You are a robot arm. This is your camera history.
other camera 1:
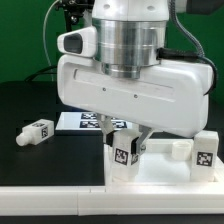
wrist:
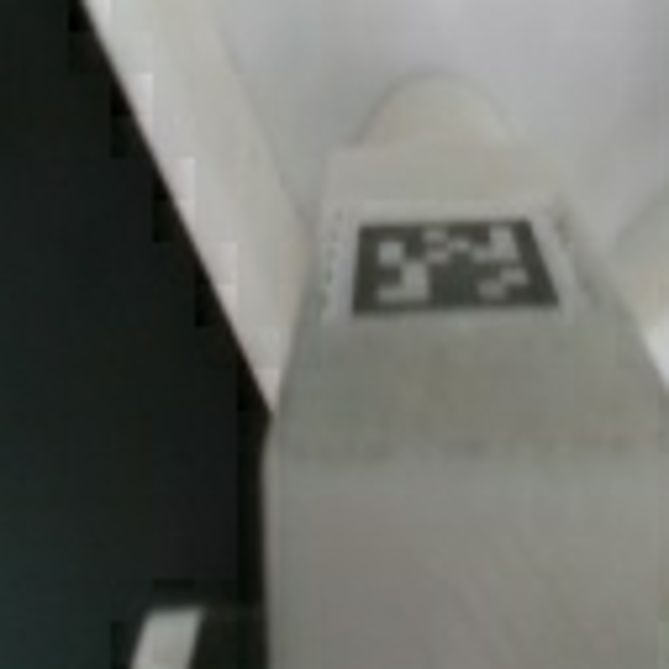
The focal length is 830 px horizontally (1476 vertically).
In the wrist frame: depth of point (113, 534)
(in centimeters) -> It's about 17 cm away.
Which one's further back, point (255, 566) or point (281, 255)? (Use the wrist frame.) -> My answer is point (255, 566).
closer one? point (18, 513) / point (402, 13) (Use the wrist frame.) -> Point (402, 13) is closest.
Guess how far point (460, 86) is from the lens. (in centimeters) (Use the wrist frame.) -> About 14 cm from the camera.
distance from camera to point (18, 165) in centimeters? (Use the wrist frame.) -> Roughly 16 cm.
